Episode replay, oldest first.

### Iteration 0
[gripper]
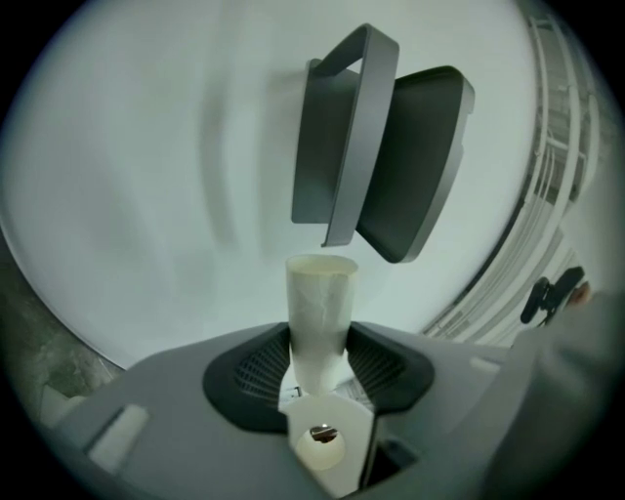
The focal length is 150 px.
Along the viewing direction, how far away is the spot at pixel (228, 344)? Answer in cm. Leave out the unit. 6.6
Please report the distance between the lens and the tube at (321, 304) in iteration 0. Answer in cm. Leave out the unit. 8.5
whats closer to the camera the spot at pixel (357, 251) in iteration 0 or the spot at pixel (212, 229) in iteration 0 spot at pixel (212, 229) in iteration 0

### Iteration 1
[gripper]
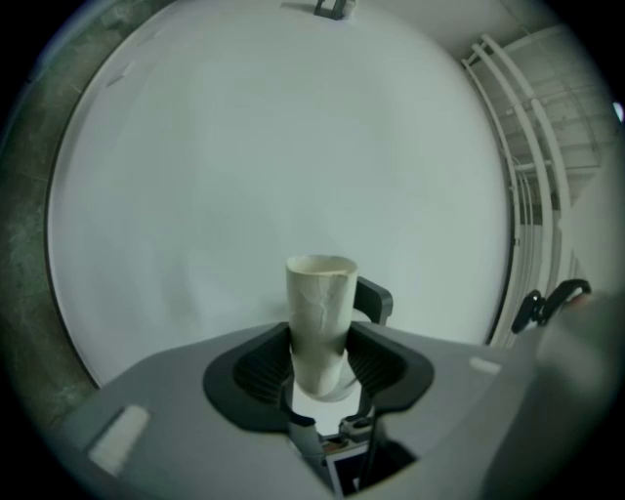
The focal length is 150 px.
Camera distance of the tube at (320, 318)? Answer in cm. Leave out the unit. 8.8
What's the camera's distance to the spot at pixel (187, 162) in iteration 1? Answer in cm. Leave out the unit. 17.2
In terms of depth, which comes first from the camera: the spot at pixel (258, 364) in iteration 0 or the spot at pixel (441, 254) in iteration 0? spot at pixel (258, 364) in iteration 0
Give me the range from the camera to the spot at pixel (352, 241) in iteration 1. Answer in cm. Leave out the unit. 23.3
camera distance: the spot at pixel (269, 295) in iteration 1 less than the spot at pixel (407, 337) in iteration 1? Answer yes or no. No
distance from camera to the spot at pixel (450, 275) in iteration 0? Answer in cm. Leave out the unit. 33.1
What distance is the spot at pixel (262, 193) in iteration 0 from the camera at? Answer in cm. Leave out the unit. 12.2
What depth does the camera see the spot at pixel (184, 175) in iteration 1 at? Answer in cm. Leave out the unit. 17.4
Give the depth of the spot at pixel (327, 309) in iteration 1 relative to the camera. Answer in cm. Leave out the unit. 8.7
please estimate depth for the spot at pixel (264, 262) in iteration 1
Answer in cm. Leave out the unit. 21.3
